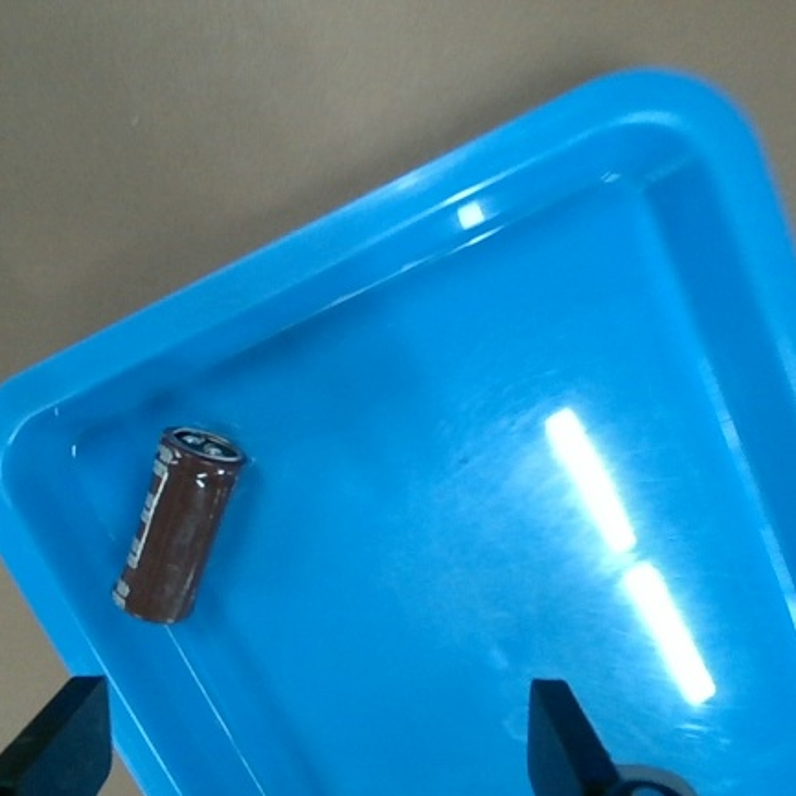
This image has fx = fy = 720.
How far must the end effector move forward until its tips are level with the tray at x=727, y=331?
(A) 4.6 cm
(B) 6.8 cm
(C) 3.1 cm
B
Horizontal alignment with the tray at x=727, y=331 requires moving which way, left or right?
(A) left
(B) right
B
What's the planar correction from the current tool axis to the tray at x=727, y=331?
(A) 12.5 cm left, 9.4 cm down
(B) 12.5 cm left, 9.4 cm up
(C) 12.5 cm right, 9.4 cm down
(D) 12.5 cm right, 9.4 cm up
D
